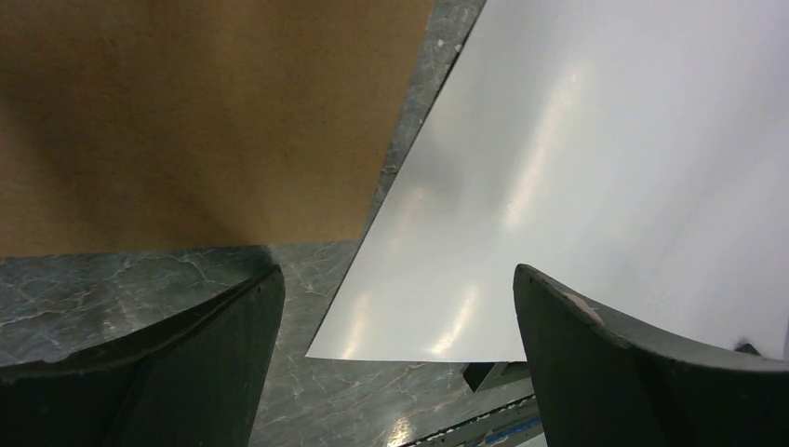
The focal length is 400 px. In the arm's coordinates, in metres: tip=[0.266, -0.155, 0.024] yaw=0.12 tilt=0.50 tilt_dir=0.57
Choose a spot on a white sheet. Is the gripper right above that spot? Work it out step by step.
White sheet: at (595, 168)
Spot straight below the gripper: (375, 244)
Gap right in the picture ≈ 0.123 m
Gap up in the picture ≈ 0.002 m
Picture right, in the arm's axes = (cos(yaw), sin(yaw)) = (cos(0.12), sin(0.12)) = (0.993, 0.120)
Picture up, in the arm's axes = (-sin(yaw), cos(yaw)) = (-0.120, 0.993)
Move = gap right × picture right + gap up × picture up = 0.123 × (0.993, 0.120) + 0.002 × (-0.120, 0.993) = (0.122, 0.017) m
Target = tip + move = (0.266, -0.155) + (0.122, 0.017) = (0.388, -0.138) m
Distance to move = √(0.122² + 0.017²) = 0.123 m
Lined up (within 0.02 m)? 0.123 ≥ 0.02, so no
